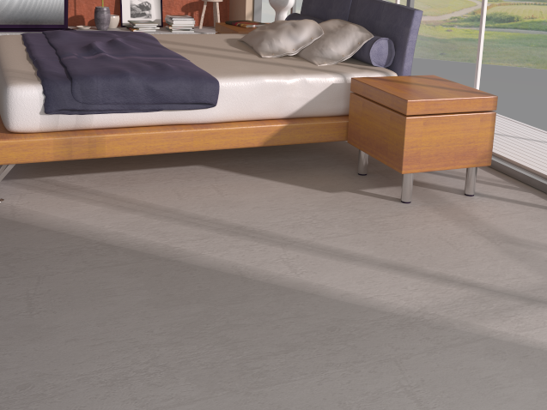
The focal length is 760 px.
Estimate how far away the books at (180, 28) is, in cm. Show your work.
Opposite edges: (168, 28), (194, 28)
Physical size: about 27.9 cm
Apparent size = 194 - 168 = 26 px
Distance = focal length * physical size / apparent size = 760 * 27.9 / 26 = 815.5 cm
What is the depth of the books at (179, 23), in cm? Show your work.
Opposite edges: (165, 22), (194, 23)
Physical size: about 31.6 cm
Apparent size = sqrt((194 - 165)^2 + (23 - 22)^2) = 29 px
Distance = focal length * physical size / apparent size = 760 * 31.6 / 29 = 828.1 cm
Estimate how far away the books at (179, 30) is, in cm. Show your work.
Opposite edges: (168, 30), (194, 30)
Physical size: about 28.3 cm
Apparent size = 194 - 168 = 26 px
Distance = focal length * physical size / apparent size = 760 * 28.3 / 26 = 827.2 cm
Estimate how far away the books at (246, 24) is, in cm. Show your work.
Opposite edges: (225, 22), (266, 24)
Physical size: about 36.0 cm
Apparent size = sqrt((266 - 225)^2 + (24 - 22)^2) = 41 px
Distance = focal length * physical size / apparent size = 760 * 36.0 / 41 = 667.3 cm
